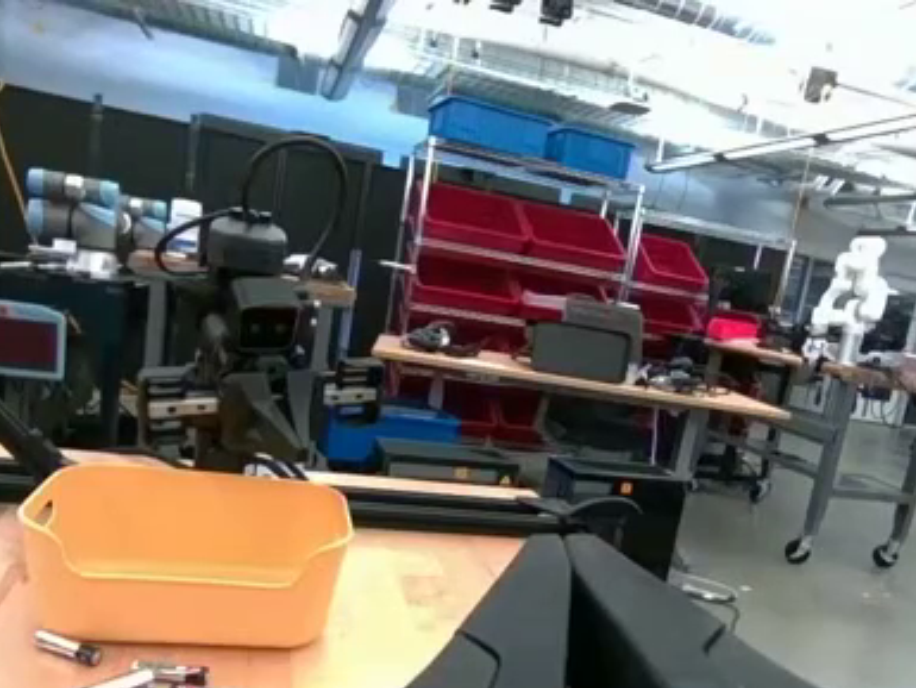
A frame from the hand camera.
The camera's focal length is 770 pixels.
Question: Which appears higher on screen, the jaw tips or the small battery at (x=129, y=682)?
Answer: The jaw tips

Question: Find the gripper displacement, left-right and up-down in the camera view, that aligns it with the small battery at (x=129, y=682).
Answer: Left by 20.9 cm; down by 22.3 cm

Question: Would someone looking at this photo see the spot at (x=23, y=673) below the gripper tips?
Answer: Yes

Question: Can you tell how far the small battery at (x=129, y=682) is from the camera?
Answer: 42.6 cm

